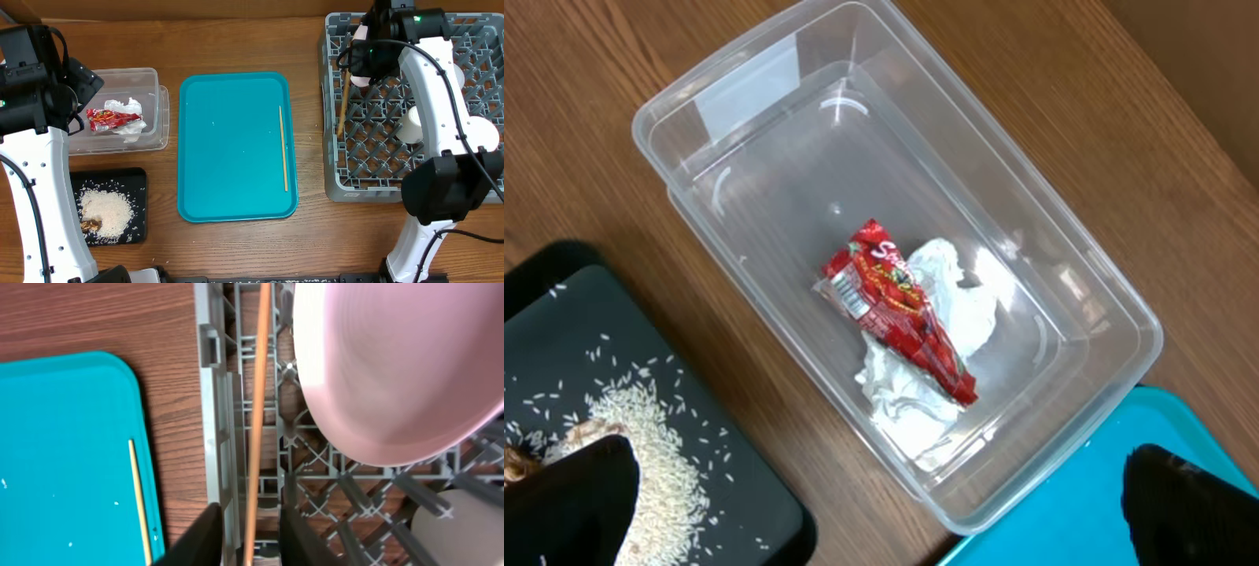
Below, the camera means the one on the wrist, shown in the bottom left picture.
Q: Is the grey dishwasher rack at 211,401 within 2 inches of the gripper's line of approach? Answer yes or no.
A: Yes
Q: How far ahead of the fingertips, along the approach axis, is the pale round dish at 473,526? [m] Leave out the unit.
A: 0.07
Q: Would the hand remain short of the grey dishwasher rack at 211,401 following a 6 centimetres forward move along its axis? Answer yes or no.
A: Yes
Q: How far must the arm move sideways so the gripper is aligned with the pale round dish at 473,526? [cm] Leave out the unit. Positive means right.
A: 17
